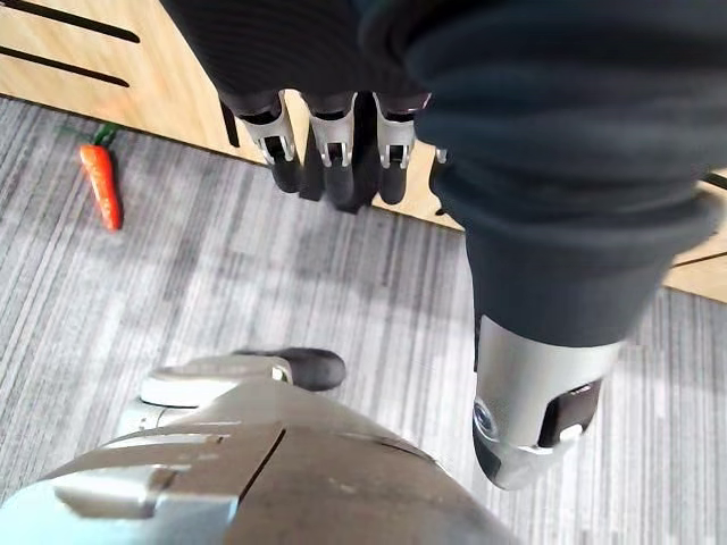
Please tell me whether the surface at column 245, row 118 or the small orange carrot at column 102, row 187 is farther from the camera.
the small orange carrot at column 102, row 187
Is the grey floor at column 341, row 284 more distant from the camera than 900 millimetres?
no
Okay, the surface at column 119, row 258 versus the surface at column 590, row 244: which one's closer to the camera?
the surface at column 590, row 244
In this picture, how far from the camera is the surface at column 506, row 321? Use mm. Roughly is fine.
78 millimetres
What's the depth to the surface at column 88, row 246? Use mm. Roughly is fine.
578 millimetres
